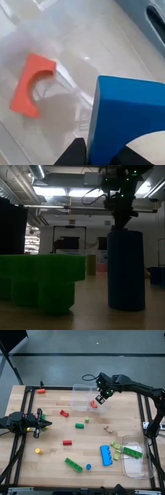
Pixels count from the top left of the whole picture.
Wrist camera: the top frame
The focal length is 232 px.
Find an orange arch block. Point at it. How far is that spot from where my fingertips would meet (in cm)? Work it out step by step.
Where the fingertips would meet: pixel (94, 154), depth ≈ 10.9 cm
Orange arch block: pixel (30, 82), depth ≈ 23.8 cm
Ahead = object depth - fingertip depth = 23.8 - 10.9 = 12.9 cm
Right of the fingertips ≈ -5.3 cm
Down from the fingertips ≈ -5.2 cm
Straight-line distance = √(ahead² + right² + down²) = √(12.9² + (-5.3)² + (-5.2)²) = 14.9 cm
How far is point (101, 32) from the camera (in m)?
0.27
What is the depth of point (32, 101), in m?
0.24
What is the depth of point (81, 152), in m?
0.09
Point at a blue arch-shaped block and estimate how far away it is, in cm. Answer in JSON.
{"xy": [129, 121], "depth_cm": 7.8}
